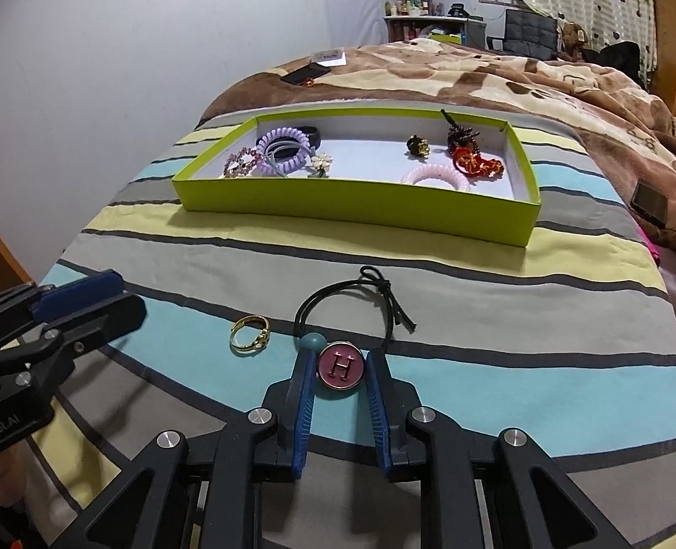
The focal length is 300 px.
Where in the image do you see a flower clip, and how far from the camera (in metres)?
[321,162], 0.229 metres

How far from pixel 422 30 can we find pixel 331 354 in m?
2.75

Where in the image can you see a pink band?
(435, 176)

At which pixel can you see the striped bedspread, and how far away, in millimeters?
[537,326], 126 millimeters

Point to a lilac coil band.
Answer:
(286,149)

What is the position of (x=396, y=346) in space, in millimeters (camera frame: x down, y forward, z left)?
(33, 134, -27)

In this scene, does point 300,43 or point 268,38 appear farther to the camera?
point 300,43

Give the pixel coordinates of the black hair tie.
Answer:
[340,296]

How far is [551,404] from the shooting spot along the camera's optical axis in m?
0.10

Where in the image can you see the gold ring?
(249,335)

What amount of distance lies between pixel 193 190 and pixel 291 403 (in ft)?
0.66

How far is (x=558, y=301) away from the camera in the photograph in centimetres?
13.2

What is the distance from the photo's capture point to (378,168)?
0.24 metres

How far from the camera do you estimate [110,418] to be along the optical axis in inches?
4.58

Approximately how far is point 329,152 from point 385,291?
0.18 m

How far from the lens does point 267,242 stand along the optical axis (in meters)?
0.20

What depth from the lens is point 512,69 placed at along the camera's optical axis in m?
0.71

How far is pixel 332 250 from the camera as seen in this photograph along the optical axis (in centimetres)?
18.2

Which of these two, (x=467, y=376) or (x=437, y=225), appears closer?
(x=467, y=376)

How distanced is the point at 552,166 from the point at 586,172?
4.5cm

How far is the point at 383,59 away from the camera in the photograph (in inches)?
33.58

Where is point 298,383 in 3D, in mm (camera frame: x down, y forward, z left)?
(36, 95, 13)

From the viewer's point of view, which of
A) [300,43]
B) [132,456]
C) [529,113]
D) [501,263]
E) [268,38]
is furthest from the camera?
[300,43]
